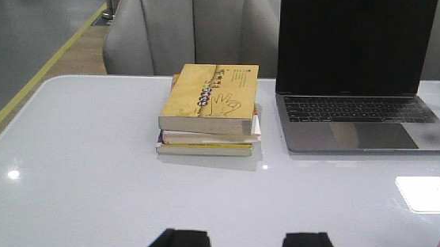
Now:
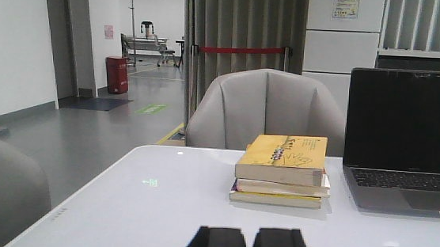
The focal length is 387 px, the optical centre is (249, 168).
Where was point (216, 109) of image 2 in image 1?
[135, 19]
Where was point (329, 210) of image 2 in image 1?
[260, 156]
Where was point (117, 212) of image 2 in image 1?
[32, 183]
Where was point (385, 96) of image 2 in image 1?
[319, 15]
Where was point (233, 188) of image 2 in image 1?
[160, 140]
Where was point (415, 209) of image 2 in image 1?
[343, 148]
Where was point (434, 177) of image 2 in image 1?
[364, 102]
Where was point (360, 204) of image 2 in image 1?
[291, 147]
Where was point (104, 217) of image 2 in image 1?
[18, 192]
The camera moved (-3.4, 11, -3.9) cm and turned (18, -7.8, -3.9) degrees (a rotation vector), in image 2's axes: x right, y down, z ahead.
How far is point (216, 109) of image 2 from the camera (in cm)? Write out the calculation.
Match in image 1: (135, 19)
Lens distortion: small
With the camera's turn undone = (135, 19) rotated by (-18, 7.8, 3.9) degrees = (202, 145)
Disparity in y = 145 − 109 = 36 px
Pixels from centre = 145 − 168 = -23 px
Depth = (focal length × move down − pixels from centre × move ahead) / disparity = (387 × 11 − (-23) × (-3.9)) / 36 = (4257 − 89.7) / 36 = 4167.3 / 36 = 115.8 cm
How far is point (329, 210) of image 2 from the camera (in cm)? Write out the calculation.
Match in image 1: (260, 156)
Lens distortion: small
With the camera's turn undone = (260, 156) rotated by (-18, 7.8, 3.9) degrees = (312, 284)
Disparity in y = 284 − 210 = 74 px
Pixels from centre = 284 − 168 = 116 px
Depth = (focal length × move down − pixels from centre × move ahead) / disparity = (387 × 11 − 116 × (-3.9)) / 74 = (4257 − (-452.4)) / 74 = 4709.4 / 74 = 63.6 cm
